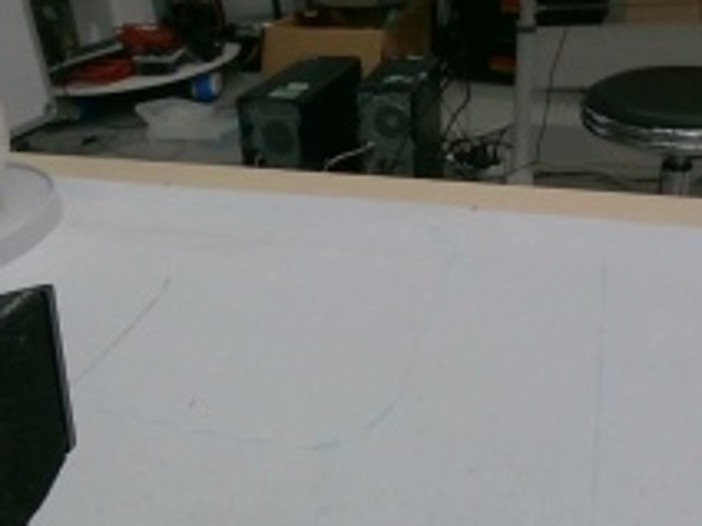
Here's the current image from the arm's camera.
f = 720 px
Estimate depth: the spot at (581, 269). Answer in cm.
34.0 cm

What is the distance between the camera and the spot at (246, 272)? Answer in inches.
14.1 in

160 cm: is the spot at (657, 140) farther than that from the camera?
no

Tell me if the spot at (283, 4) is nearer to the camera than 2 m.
no

